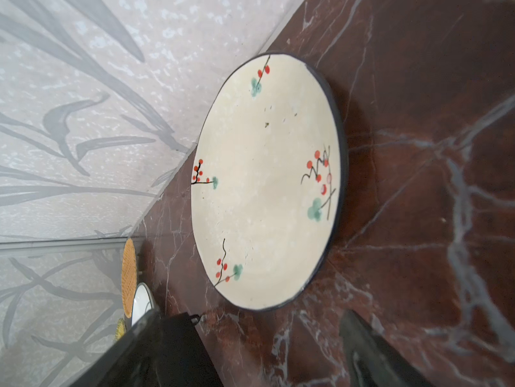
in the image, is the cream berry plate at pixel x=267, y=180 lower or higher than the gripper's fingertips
higher
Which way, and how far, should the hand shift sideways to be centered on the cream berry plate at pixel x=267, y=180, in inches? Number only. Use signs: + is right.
0.6
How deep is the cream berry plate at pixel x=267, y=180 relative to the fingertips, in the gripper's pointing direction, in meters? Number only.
0.108
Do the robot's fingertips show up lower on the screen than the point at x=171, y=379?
no
